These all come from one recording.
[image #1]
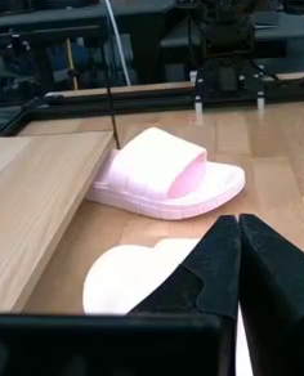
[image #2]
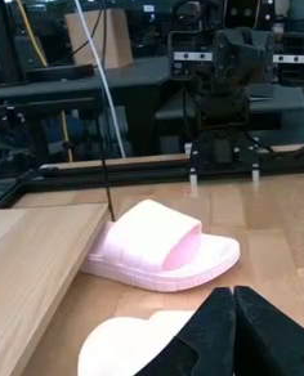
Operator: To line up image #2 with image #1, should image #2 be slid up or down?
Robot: Up
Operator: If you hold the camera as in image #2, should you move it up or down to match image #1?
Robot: Down
